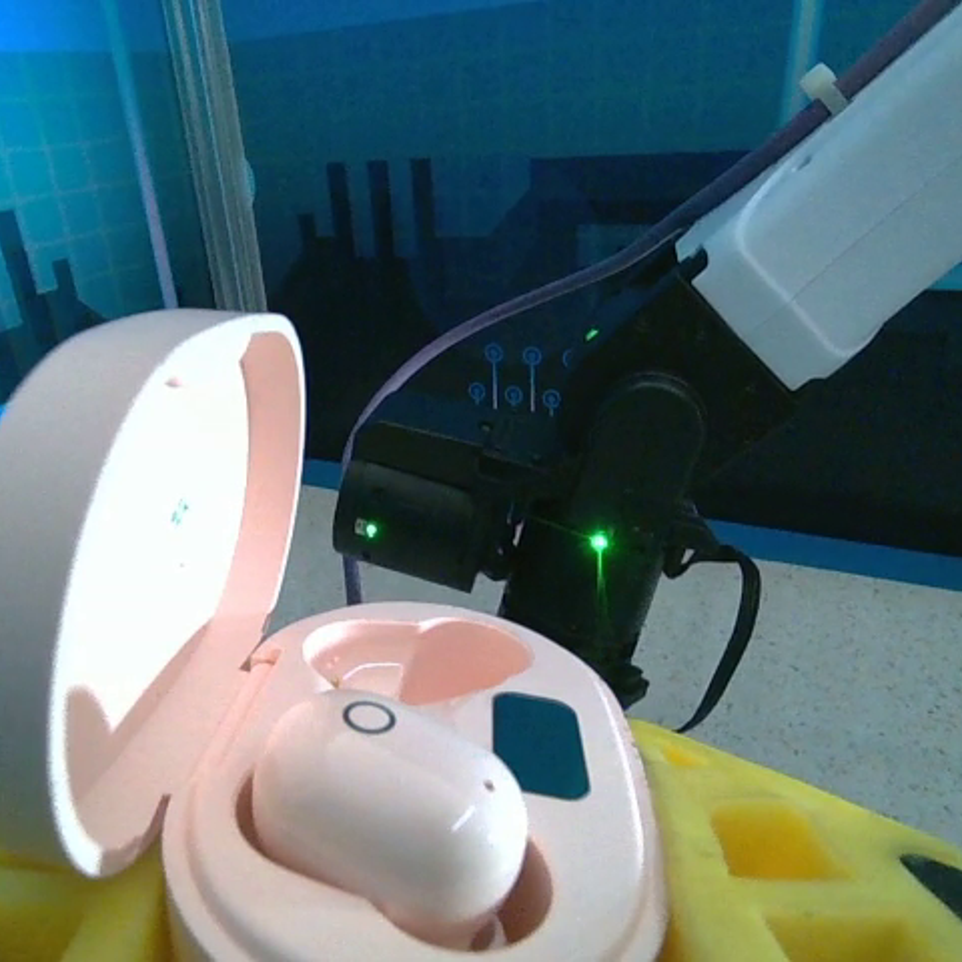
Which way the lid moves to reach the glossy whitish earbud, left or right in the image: right.
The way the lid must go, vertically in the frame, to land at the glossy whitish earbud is down.
